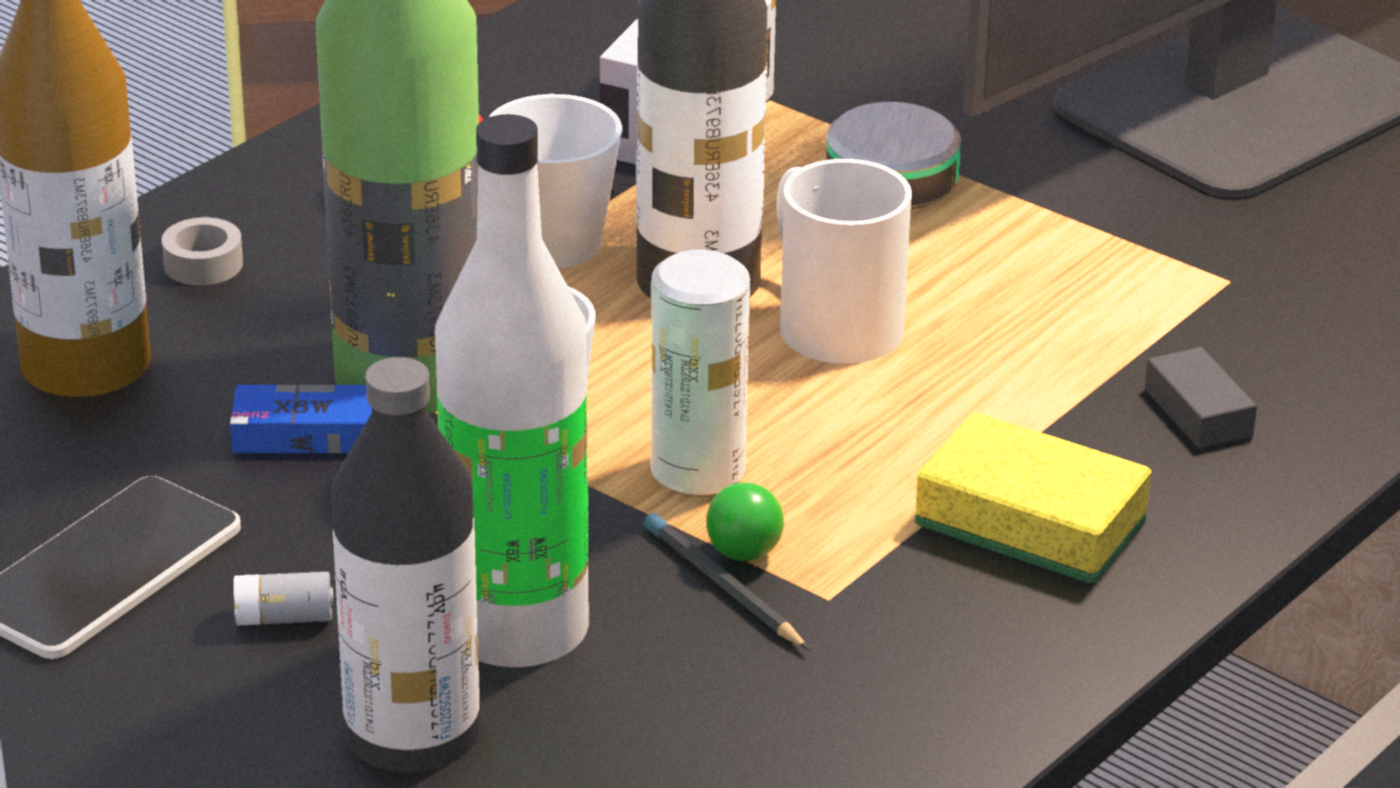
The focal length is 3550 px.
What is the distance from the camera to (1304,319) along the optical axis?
2144 mm

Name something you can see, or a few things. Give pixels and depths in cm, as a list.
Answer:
- bottle (405, 582): 171.8 cm

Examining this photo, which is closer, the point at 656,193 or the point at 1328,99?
the point at 656,193

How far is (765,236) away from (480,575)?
0.459 meters

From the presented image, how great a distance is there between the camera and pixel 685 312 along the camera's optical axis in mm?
1912

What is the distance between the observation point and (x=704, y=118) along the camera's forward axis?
2067 millimetres

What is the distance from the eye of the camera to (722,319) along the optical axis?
1.916 meters

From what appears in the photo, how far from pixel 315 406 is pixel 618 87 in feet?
1.174

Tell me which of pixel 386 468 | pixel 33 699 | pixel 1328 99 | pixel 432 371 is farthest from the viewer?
pixel 1328 99

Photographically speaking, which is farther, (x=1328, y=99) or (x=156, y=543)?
(x=1328, y=99)

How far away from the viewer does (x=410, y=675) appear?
1.750 m

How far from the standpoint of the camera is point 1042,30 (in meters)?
2.172

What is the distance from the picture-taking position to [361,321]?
2.018m

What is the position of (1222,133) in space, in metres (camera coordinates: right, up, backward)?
(0.340, 0.169, -2.309)

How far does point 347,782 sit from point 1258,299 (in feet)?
2.267

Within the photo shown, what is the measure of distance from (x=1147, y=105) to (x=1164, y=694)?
587mm

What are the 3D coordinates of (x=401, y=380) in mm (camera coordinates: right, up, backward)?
(-142, 6, -1687)

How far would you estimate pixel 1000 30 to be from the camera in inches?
84.40
